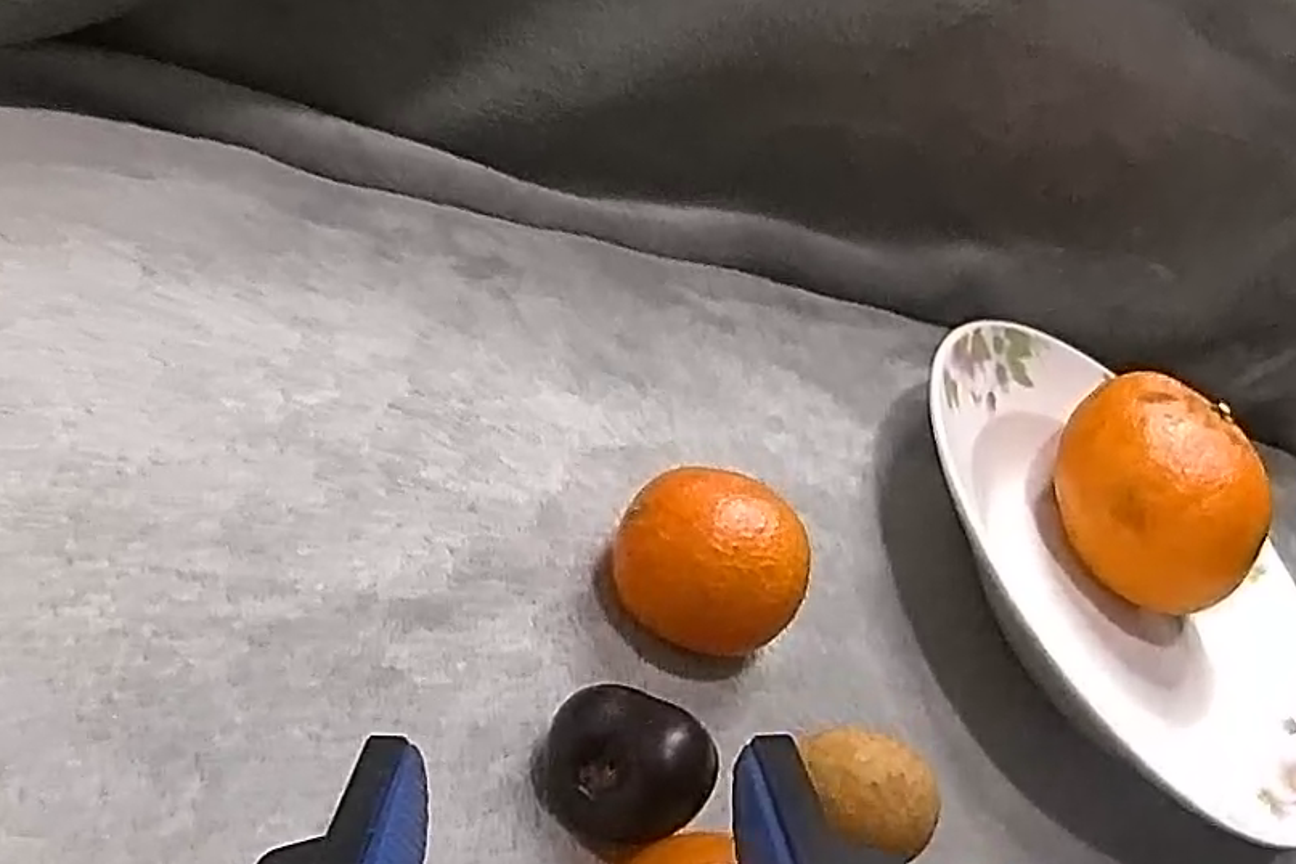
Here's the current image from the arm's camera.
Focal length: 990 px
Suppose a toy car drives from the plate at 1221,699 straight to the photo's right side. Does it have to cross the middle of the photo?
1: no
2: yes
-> 1
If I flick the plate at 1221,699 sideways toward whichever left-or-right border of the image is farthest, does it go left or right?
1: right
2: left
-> 2
